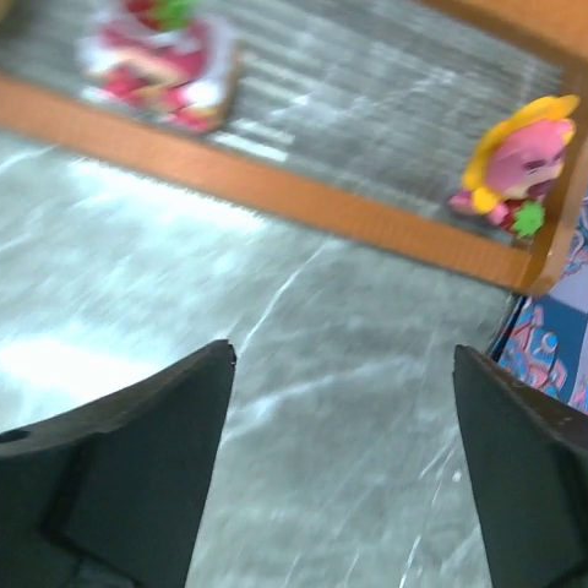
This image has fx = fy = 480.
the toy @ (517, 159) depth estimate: 19.5 centimeters
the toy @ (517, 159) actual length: 5.9 centimeters
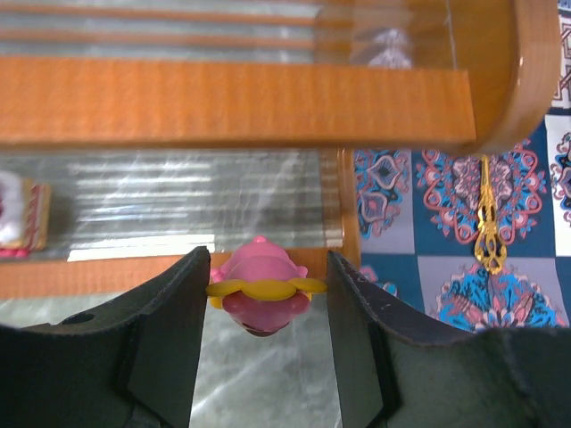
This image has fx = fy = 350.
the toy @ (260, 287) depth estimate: 13.9 centimeters
